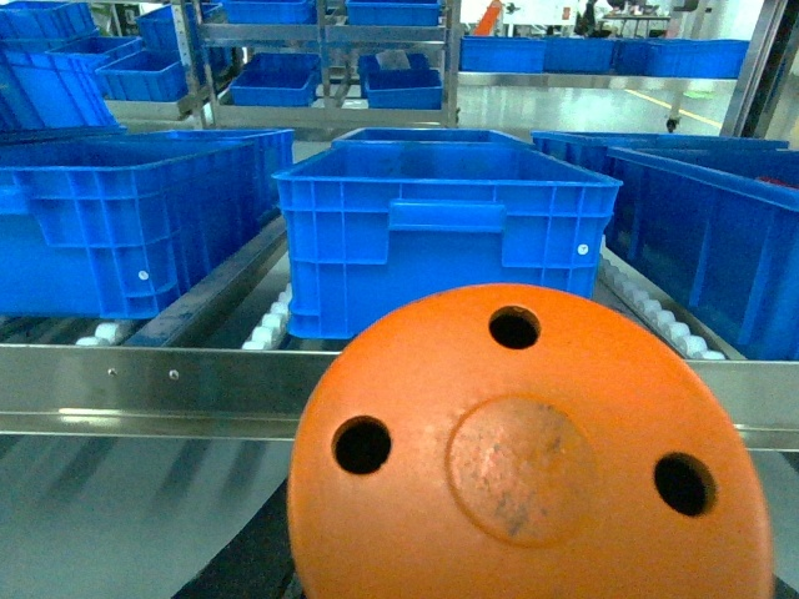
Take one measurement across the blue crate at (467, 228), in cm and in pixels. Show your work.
True size ≈ 29.6 cm
Edge pixels: (290, 246), (610, 214)
Apparent size = √((610 - 290)² + (246 - 214)²) = 322 px
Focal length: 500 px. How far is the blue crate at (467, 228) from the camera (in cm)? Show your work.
Depth = focal length × true size / apparent size = 500 × 29.6 / 322 = 46.0 cm
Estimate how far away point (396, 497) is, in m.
0.068
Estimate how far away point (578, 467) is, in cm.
6.7
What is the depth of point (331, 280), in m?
0.482
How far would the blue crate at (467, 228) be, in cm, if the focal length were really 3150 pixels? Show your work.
Depth = focal length × true size / apparent size = 3150 × 29.6 / 322 = 289.6 cm
